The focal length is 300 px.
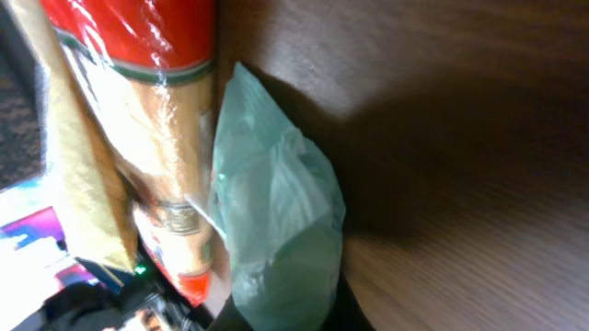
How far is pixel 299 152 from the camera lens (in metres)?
0.080

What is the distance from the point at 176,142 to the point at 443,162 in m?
0.092

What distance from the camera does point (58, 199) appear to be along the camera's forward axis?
143 millimetres

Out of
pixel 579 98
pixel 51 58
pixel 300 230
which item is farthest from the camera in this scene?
pixel 51 58

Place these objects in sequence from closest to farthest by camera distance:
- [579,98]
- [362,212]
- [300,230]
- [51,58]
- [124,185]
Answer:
[579,98], [300,230], [362,212], [51,58], [124,185]

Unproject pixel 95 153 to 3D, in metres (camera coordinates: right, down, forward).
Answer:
(-0.092, -0.005, 0.138)

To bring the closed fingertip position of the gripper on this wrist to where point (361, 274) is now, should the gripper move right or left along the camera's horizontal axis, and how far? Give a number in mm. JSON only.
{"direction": "right", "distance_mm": 24}

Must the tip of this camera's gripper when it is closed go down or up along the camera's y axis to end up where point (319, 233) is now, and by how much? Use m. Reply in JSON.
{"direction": "up", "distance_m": 0.020}

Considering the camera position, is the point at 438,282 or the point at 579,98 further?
the point at 438,282

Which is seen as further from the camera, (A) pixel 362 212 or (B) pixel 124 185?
(B) pixel 124 185

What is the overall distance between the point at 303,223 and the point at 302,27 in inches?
1.85

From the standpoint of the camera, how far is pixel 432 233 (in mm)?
72

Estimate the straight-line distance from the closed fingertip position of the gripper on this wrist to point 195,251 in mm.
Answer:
118

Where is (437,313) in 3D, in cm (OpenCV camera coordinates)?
(4.1, 4.2, 8.3)

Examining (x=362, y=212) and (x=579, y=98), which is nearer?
(x=579, y=98)

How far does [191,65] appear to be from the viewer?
9.2 cm

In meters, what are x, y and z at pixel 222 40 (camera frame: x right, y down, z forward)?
(-0.023, -0.041, 0.099)

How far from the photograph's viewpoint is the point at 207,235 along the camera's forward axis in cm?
18.6

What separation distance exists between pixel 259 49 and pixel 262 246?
0.056m

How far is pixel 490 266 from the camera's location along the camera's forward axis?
6.4 cm

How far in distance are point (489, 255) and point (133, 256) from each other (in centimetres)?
16.9

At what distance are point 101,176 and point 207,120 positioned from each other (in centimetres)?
6.9

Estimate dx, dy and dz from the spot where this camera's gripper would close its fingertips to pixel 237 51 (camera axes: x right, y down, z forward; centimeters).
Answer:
(-1.7, -7.1, 0.1)

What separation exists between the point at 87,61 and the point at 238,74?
0.047 metres

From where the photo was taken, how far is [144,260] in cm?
50.2

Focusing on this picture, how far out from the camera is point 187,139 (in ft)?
0.375

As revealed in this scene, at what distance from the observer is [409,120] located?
6.3cm
